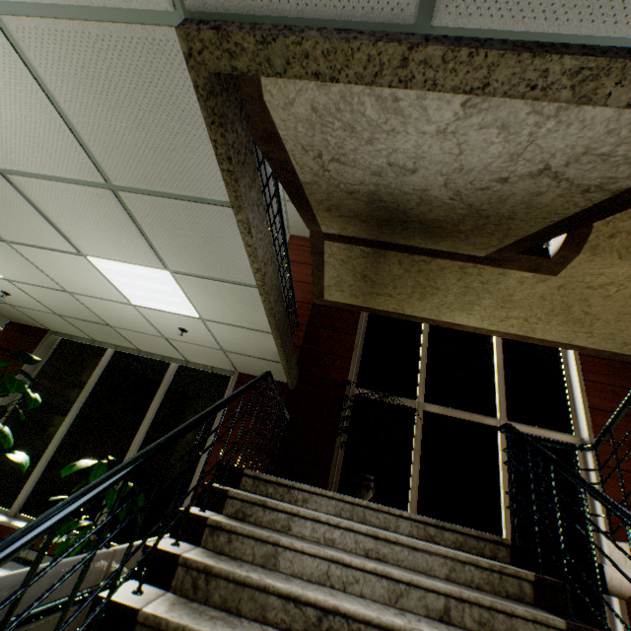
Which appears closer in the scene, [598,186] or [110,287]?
[598,186]

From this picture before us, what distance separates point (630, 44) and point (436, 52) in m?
0.67

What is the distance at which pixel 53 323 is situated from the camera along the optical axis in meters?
5.90

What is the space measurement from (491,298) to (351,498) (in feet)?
13.1

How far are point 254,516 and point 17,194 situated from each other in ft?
10.9

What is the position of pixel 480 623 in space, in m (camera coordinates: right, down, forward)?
(0.98, 1.83, 1.87)

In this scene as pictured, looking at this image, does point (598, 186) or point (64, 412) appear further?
point (64, 412)

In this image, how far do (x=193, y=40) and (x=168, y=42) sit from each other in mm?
210

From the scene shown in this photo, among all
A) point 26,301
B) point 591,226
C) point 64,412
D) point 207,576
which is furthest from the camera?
point 64,412

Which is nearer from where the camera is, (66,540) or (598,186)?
(598,186)

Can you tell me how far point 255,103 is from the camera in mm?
1822

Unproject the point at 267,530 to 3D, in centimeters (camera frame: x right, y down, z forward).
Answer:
(-34, 152, 222)

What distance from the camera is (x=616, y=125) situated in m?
1.50

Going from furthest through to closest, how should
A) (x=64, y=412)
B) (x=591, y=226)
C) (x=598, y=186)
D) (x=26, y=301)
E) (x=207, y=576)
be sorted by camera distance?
(x=64, y=412) → (x=26, y=301) → (x=591, y=226) → (x=598, y=186) → (x=207, y=576)

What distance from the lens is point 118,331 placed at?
5387 millimetres

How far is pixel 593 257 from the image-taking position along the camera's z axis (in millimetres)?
4020

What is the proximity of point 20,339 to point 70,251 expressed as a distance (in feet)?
14.7

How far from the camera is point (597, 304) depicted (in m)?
4.70

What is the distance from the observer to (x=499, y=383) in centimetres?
572

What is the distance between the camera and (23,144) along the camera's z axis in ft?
7.19

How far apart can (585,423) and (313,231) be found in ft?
17.9

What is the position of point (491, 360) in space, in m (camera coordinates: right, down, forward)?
(3.35, 0.85, 6.00)

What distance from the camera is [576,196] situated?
2.21 metres
